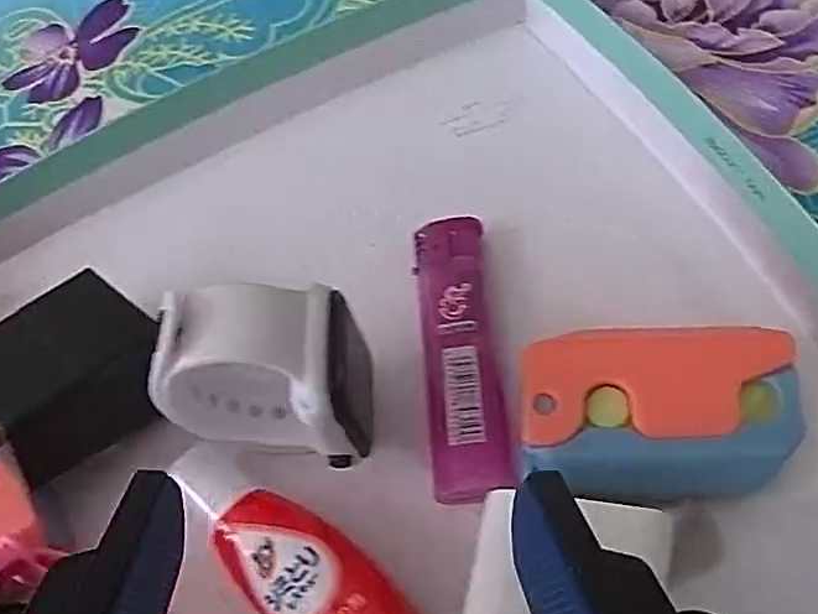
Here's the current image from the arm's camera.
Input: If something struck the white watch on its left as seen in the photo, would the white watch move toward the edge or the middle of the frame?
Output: The middle
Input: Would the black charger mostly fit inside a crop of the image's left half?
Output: Yes
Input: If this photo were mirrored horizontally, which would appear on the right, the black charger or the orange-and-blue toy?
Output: The black charger
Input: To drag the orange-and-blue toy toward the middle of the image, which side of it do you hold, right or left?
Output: Left
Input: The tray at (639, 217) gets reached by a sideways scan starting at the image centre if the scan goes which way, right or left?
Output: Right
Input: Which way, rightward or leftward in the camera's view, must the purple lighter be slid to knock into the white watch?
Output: Leftward
